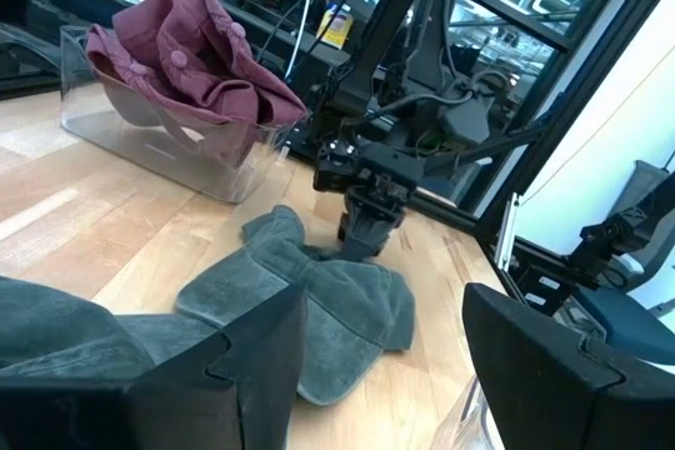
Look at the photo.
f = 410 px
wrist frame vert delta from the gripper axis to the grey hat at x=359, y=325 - Down: 141 millimeters.
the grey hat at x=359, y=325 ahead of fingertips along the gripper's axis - 202 millimeters.
